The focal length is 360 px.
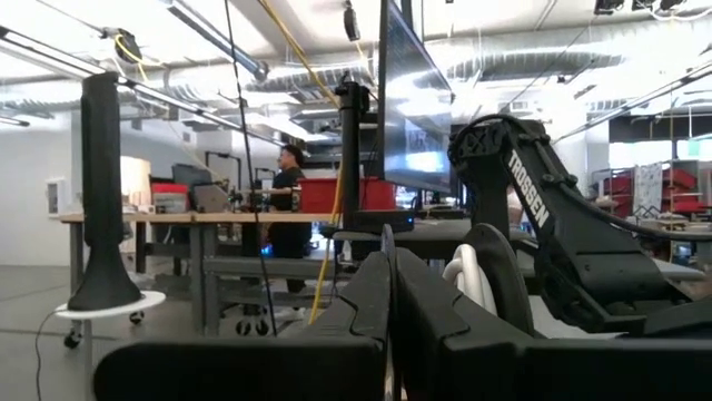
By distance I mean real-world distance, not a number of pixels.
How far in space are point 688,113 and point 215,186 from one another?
6.10 m

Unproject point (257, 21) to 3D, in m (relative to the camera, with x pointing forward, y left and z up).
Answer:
(3.832, 1.086, 1.951)

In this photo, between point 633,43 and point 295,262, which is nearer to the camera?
point 295,262

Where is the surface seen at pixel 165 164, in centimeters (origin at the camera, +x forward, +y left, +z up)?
(506.8, 274.2, 56.1)

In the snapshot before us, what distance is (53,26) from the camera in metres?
3.48

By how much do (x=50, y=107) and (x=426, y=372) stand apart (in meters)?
6.18

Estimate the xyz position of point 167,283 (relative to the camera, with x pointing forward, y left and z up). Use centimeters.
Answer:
(297.8, 159.4, -66.1)

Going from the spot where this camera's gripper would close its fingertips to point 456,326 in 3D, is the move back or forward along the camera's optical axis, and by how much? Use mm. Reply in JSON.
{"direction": "back", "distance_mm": 48}

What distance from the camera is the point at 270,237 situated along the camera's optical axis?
97.55 inches

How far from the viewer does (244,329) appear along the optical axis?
276.7cm

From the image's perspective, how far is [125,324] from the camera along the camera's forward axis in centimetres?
294.6

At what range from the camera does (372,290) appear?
0.08 m

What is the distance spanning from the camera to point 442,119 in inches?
50.28

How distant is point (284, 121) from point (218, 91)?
1.23m

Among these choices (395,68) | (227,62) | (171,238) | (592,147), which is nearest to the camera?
(395,68)

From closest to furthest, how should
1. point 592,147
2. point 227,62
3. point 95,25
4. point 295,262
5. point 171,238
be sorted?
point 295,262, point 171,238, point 95,25, point 227,62, point 592,147

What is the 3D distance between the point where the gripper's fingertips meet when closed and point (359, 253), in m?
0.80

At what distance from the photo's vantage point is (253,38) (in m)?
4.10

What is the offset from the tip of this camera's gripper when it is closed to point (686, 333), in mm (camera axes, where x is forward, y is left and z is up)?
(88, -172, -53)

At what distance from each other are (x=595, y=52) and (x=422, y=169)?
3876 millimetres

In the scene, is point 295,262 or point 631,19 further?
point 631,19

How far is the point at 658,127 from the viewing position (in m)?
5.06

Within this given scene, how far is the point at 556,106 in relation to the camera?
5.31 m

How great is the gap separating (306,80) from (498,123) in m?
4.48

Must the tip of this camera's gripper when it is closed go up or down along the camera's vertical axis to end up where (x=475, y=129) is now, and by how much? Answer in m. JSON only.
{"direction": "up", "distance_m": 0.108}

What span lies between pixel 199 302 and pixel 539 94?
513.7 centimetres

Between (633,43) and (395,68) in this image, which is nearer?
(395,68)
